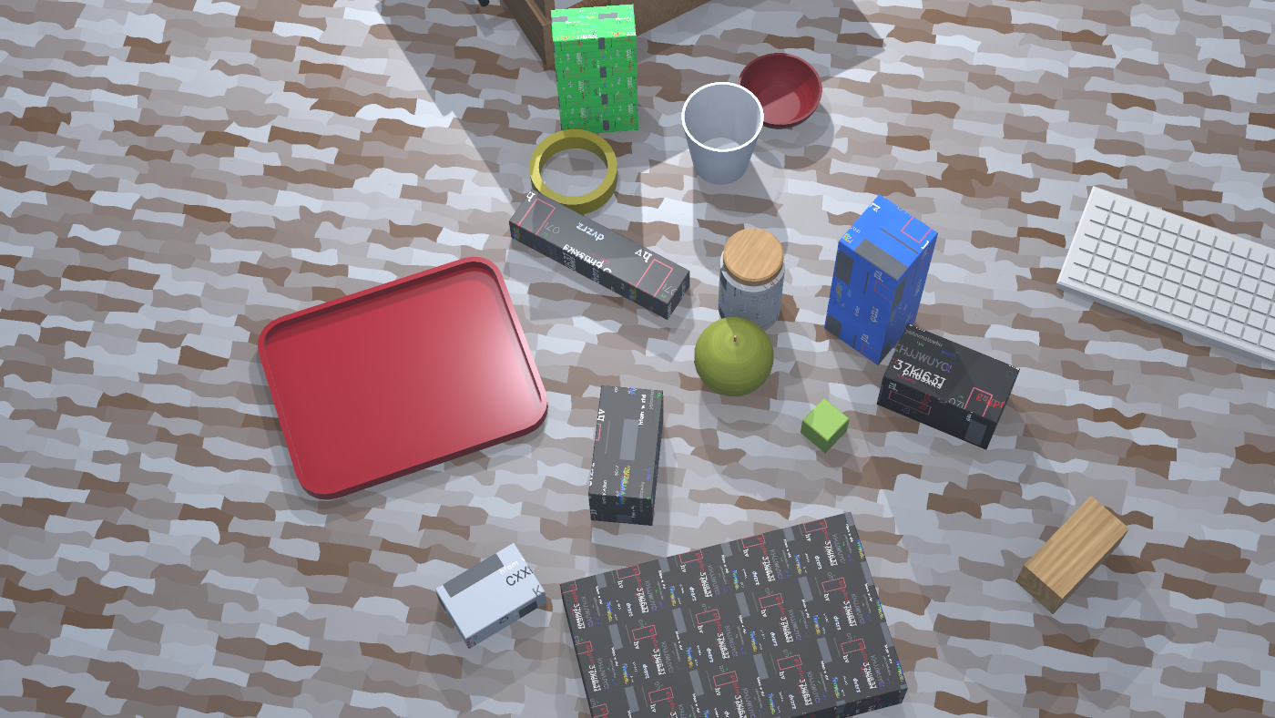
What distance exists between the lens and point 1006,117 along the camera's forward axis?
214.7 centimetres

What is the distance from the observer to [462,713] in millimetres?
1864

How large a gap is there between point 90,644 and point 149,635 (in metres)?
0.059

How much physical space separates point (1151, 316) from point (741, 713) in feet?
2.053

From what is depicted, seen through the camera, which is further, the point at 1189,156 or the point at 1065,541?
the point at 1189,156

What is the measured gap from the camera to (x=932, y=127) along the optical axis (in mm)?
2142

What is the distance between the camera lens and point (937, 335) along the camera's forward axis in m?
1.953

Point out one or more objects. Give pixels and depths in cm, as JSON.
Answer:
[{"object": "jar", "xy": [751, 277], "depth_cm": 192.5}]

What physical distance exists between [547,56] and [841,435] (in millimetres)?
553

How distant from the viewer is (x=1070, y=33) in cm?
219.4

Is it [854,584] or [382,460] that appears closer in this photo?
[854,584]

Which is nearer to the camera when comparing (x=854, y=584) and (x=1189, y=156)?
(x=854, y=584)

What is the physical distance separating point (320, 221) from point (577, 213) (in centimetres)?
28.8

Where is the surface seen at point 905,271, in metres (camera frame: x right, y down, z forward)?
(0.260, -0.084, 1.848)

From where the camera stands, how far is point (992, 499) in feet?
6.401

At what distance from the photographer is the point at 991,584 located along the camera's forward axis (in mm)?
1912

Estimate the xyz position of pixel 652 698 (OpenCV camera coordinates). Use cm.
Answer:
(1.4, 32.2, 181.2)

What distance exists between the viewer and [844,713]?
72.46 inches
